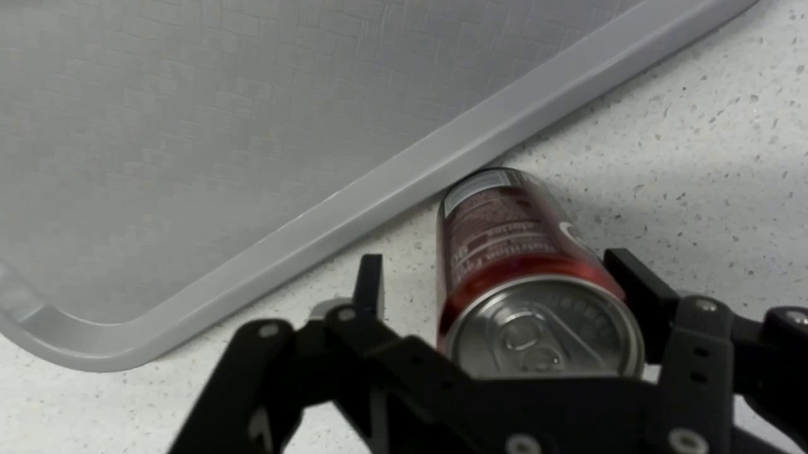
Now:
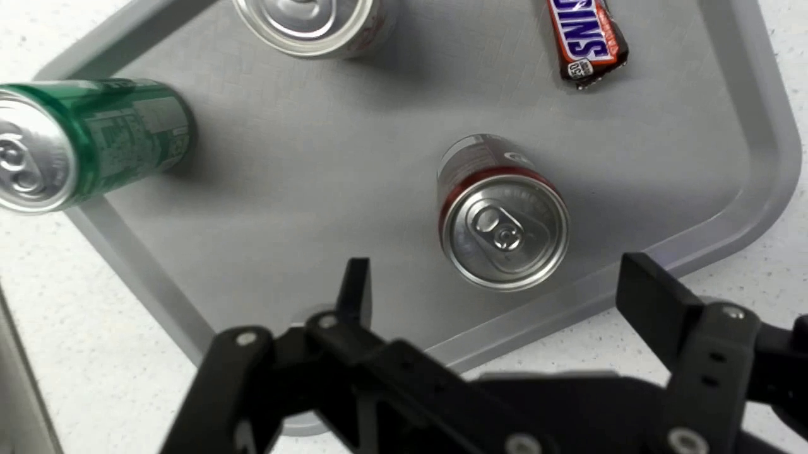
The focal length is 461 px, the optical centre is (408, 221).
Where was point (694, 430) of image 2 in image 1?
on the gripper
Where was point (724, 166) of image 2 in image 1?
out of view
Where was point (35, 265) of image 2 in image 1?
out of view
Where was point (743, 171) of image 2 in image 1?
out of view
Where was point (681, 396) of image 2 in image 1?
on the gripper
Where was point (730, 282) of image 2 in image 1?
[736, 88]
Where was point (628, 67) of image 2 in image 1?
out of view
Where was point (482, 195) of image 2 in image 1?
moved
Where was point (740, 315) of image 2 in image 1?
on the gripper
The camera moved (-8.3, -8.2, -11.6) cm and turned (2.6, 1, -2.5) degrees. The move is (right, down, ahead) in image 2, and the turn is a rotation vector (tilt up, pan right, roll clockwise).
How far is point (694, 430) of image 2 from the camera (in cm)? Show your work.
Same point in image 1: it moves with the camera, so can't triangulate
Depth ≈ 7.0 cm
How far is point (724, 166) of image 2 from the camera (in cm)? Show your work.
Same point in image 1: out of view, so can't triangulate
Depth ≈ 28.6 cm
